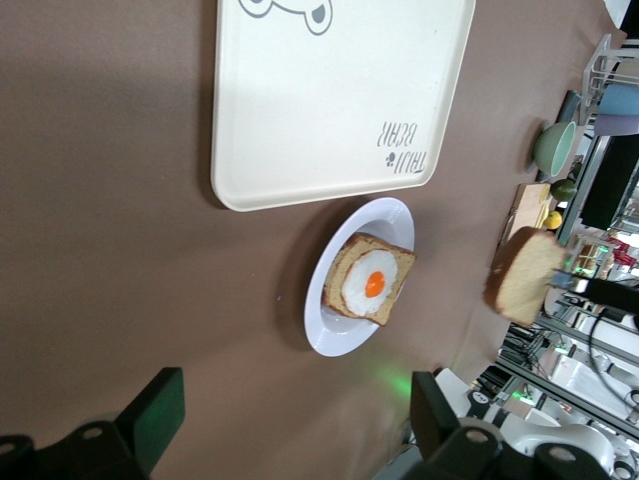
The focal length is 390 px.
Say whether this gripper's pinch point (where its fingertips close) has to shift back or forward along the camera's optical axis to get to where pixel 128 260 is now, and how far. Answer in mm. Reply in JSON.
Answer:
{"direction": "forward", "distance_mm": 129}

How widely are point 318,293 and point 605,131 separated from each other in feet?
3.745

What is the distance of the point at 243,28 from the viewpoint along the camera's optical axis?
0.293 meters

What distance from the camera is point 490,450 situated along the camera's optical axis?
9.9 centimetres

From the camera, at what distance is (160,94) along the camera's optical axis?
269 millimetres

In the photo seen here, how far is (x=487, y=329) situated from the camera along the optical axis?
4.130 ft

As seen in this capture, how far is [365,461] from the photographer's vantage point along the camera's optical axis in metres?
0.845

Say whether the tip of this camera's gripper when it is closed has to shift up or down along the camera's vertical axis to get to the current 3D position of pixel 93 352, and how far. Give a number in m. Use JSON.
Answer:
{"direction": "down", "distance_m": 0.022}

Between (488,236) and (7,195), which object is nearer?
(7,195)

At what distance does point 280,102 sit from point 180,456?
0.376 meters

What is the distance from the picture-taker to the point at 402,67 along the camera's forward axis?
452mm

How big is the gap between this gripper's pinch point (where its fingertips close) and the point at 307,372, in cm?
39.2

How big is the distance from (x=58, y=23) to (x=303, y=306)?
0.353 metres

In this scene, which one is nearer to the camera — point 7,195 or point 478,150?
point 7,195

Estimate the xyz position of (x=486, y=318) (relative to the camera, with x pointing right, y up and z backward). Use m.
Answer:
(0.510, -0.230, -1.197)

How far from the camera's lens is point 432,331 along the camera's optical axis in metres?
0.870

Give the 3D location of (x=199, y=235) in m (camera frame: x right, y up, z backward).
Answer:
(-0.106, 0.008, -0.332)

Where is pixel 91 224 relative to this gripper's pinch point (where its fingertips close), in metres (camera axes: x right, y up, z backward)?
(-0.149, 0.076, -0.101)

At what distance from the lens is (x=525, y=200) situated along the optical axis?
0.998 metres

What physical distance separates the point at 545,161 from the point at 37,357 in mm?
1030

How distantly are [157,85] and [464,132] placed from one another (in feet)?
1.686

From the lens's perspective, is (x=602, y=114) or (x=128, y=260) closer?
(x=128, y=260)

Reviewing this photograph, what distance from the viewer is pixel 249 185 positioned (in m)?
0.350

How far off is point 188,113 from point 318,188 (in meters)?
0.167

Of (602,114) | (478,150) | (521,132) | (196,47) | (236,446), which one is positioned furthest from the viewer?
(602,114)

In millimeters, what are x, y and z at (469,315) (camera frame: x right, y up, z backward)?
(400, -193, -1048)

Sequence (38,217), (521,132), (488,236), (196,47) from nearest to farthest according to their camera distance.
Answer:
(38,217) < (196,47) < (521,132) < (488,236)
